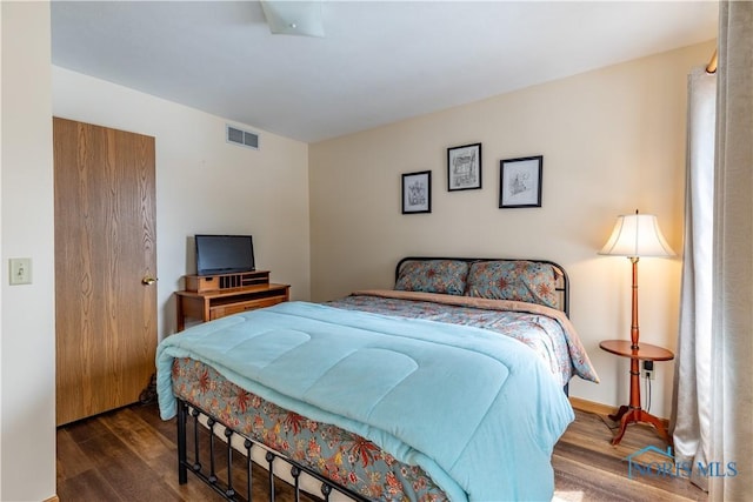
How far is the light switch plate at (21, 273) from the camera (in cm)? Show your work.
Edges: (20, 257), (20, 285)
Actual size ≈ 11.5 cm
Size in the image = 285 − 257 = 28 px
Focal length ≈ 350 px
Depth = focal length × actual size / size in the image = 350 × 11.5 / 28 = 143.8 cm
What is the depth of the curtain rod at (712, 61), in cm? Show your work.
Edges: (715, 49), (712, 73)
Actual size ≈ 12.1 cm
Size in the image = √((715 − 712)² + (73 − 49)²) = 24 px
Depth = focal length × actual size / size in the image = 350 × 12.1 / 24 = 176.5 cm
